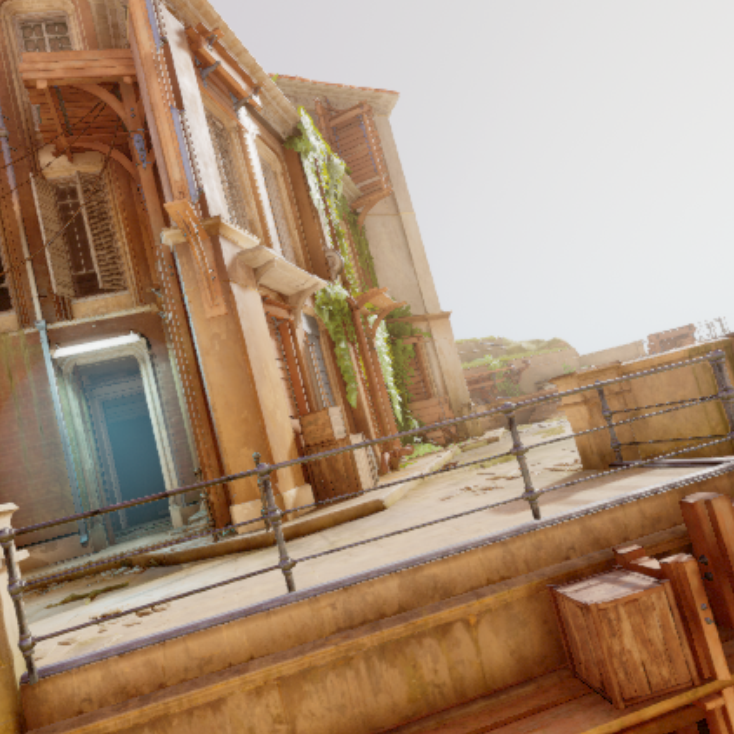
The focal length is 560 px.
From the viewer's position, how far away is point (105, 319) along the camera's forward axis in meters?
10.9

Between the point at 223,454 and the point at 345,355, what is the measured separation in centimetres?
576

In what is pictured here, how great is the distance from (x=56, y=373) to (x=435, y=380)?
40.0 ft

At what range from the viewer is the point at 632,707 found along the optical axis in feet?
11.6

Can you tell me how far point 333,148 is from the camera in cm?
1843

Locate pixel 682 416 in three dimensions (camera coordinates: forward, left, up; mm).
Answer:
(7159, -3856, -633)

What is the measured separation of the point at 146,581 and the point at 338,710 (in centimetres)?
360

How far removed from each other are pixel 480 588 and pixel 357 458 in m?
5.02

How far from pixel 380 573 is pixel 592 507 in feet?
6.00

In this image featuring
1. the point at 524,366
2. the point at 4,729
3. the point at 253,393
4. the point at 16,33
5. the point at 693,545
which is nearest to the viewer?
the point at 4,729

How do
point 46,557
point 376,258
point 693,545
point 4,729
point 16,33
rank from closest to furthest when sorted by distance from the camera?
1. point 4,729
2. point 693,545
3. point 46,557
4. point 16,33
5. point 376,258

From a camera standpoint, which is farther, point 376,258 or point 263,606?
point 376,258

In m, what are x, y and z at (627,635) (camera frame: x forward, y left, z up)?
(3.61, -1.65, -1.73)

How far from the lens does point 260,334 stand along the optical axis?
28.5ft

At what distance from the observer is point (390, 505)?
7928mm

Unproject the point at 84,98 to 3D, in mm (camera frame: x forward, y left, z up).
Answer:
(10196, 5263, 4956)

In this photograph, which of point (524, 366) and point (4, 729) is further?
point (524, 366)

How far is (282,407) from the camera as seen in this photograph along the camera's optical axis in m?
8.71

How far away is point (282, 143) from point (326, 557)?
37.7 feet

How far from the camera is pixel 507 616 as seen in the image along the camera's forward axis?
13.5ft

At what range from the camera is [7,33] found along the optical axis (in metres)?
11.8

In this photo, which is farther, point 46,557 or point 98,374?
point 98,374

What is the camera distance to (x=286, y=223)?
13417 mm
